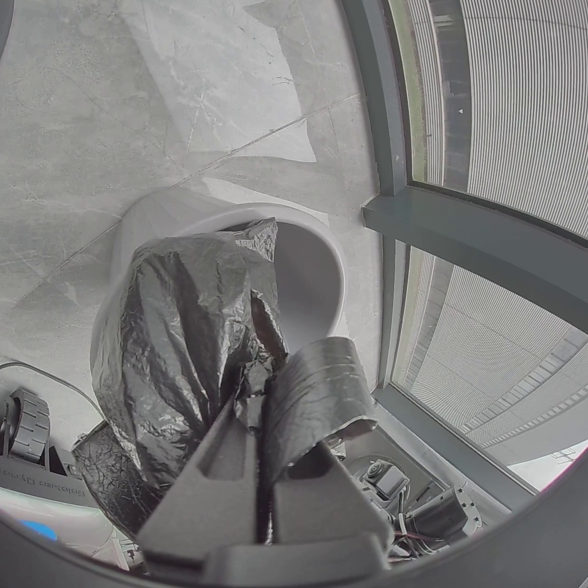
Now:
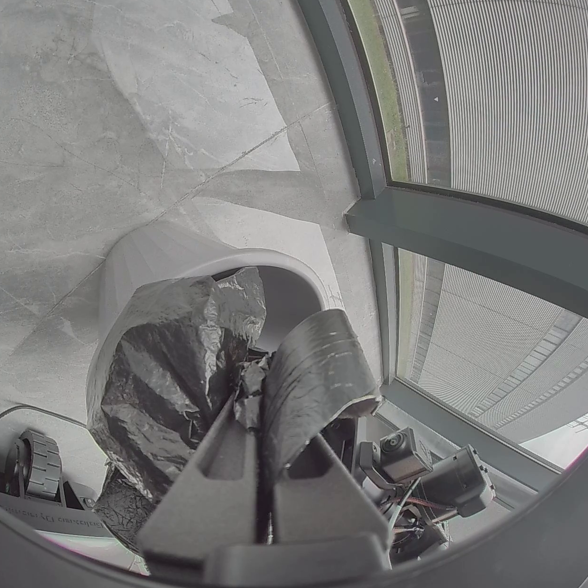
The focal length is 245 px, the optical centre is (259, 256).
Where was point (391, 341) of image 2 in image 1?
[391, 344]
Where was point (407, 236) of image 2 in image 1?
[425, 235]
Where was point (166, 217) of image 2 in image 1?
[187, 184]
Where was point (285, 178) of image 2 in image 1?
[306, 164]
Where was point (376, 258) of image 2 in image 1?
[388, 256]
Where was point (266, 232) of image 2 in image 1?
hidden
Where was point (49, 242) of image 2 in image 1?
[67, 195]
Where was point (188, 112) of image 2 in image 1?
[221, 82]
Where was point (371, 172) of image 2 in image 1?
[393, 169]
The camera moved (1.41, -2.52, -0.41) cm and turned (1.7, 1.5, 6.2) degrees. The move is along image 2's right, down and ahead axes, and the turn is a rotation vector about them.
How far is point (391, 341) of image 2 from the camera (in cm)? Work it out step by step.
Match in image 1: (391, 344)
Lens distortion: too large to triangulate
Depth by eye: about 107.9 cm
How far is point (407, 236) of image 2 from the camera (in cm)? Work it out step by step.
Match in image 1: (425, 235)
Lens distortion: too large to triangulate
Depth by eye: about 48.7 cm
